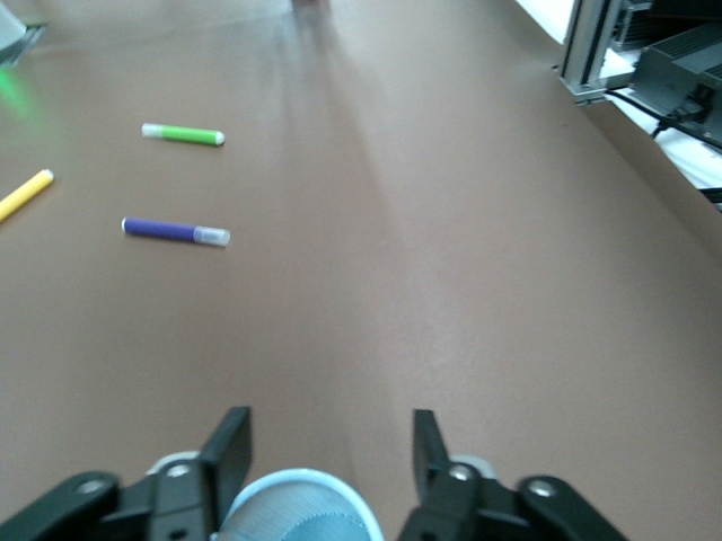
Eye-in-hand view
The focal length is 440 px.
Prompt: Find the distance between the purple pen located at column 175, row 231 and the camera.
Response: 46.8 cm.

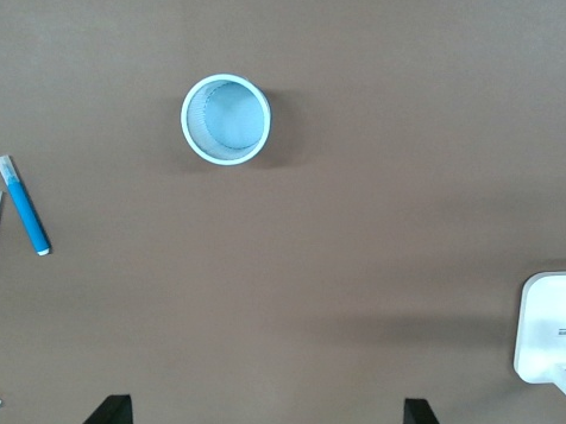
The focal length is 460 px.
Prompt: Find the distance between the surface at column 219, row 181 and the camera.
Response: 58.9 cm.

